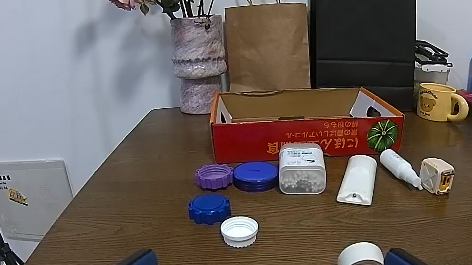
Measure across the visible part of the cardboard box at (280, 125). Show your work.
True size: about 32.8 cm
Edges: (210, 128), (403, 120)
Size in the image = sqrt((403 - 210)^2 + (128 - 120)^2) = 193 px
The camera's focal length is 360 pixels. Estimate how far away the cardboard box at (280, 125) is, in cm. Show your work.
Distance from the camera = focal length * true size / size in the image = 360 * 32.8 / 193 = 61.2 cm
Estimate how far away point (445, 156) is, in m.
0.603
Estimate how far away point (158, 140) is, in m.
0.708
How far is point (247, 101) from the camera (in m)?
0.779
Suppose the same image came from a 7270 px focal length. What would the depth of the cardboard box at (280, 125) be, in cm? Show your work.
Distance from the camera = focal length * true size / size in the image = 7270 * 32.8 / 193 = 1235.5 cm
